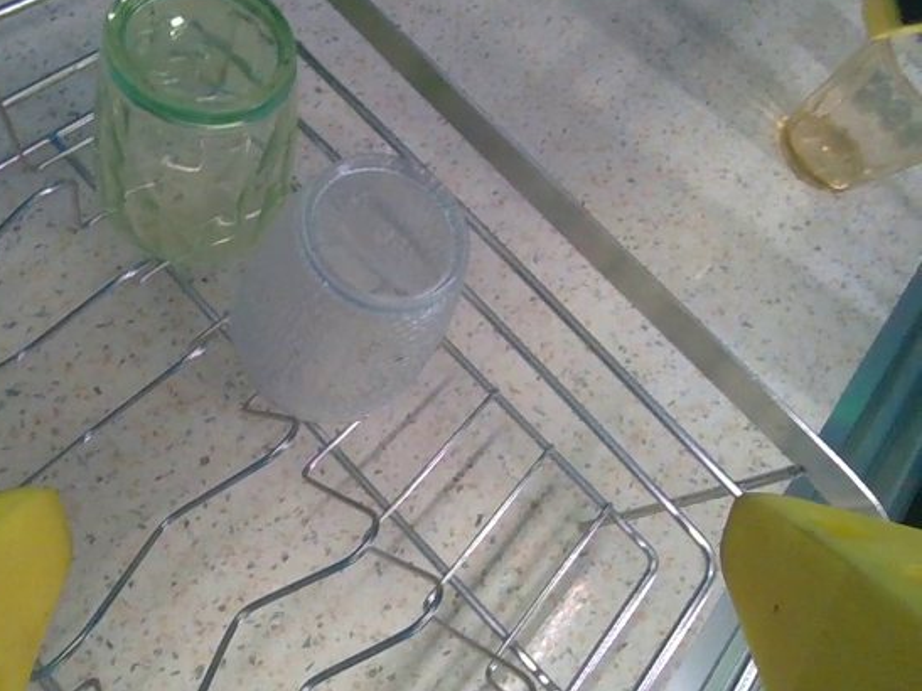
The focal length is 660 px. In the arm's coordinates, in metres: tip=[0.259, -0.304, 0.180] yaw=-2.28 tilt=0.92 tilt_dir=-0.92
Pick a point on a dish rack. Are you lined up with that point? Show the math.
Dish rack: at (518, 162)
Going straight down, the gripper lands at: (274, 557)
Error right in the image ≈ 0.054 m
Error up in the image ≈ 0.108 m
Image right, in the arm's axes = (cos(yaw), sin(yaw)) = (cos(-2.28), sin(-2.28)) = (-0.651, -0.759)
Image up, in the arm's axes = (-sin(yaw), cos(yaw)) = (0.759, -0.651)
Move = error right × image right + error up × image up = 0.054 × (-0.651, -0.759) + 0.108 × (0.759, -0.651) = (0.047, -0.111) m
New position = tip + move = (0.259, -0.304) + (0.047, -0.111) = (0.306, -0.415) m
Length of the move = √(0.047² + (-0.111)²) = 0.121 m
Lined up (within 0.02 m)? 0.121 ≥ 0.02, so no
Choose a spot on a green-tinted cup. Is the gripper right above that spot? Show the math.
Green-tinted cup: at (199, 112)
Going straight down, the gripper lands at: (274, 557)
Error right in the image ≈ -0.039 m
Error up in the image ≈ 0.111 m
Image right, in the arm's axes = (cos(yaw), sin(yaw)) = (cos(-2.28), sin(-2.28)) = (-0.651, -0.759)
Image up, in the arm's axes = (-sin(yaw), cos(yaw)) = (0.759, -0.651)
Move = error right × image right + error up × image up = -0.039 × (-0.651, -0.759) + 0.111 × (0.759, -0.651) = (0.110, -0.043) m
New position = tip + move = (0.259, -0.304) + (0.110, -0.043) = (0.369, -0.347) m
Length of the move = √(0.110² + (-0.043)²) = 0.118 m
Lined up (within 0.02 m)? 0.118 ≥ 0.02, so no
